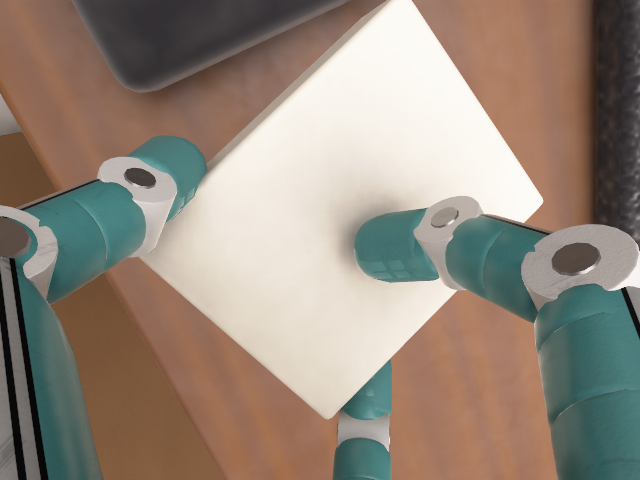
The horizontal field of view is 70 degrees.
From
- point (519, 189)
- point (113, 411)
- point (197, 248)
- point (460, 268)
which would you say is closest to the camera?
point (460, 268)

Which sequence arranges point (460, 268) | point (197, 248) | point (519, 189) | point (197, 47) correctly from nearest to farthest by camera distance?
1. point (460, 268)
2. point (197, 248)
3. point (519, 189)
4. point (197, 47)

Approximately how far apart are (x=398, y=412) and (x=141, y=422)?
0.736 metres

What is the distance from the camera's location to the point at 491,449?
442 mm

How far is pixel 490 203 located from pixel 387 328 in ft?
0.165

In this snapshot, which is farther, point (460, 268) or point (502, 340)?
point (502, 340)

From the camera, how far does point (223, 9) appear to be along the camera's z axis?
0.246 metres

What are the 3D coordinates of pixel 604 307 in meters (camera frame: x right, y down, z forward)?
(0.041, 0.010, 0.066)

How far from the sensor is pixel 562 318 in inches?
2.70

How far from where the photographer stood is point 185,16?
9.63 inches

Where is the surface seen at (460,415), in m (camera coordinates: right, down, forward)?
(0.130, 0.162, 0.423)

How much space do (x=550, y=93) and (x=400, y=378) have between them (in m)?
0.258

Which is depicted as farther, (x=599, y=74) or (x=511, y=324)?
(x=511, y=324)

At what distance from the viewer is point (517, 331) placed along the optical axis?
40.3 centimetres

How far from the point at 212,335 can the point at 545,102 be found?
30.9cm

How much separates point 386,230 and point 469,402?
1.187ft

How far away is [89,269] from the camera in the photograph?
0.083m

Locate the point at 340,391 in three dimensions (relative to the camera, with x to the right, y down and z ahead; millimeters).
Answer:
(6, 47, 141)

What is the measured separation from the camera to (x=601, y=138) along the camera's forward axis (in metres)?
0.344

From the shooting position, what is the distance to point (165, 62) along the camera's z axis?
252 mm

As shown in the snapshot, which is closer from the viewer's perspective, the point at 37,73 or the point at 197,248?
the point at 197,248

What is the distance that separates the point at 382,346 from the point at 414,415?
1.010 ft

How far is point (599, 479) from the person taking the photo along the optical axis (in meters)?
0.051
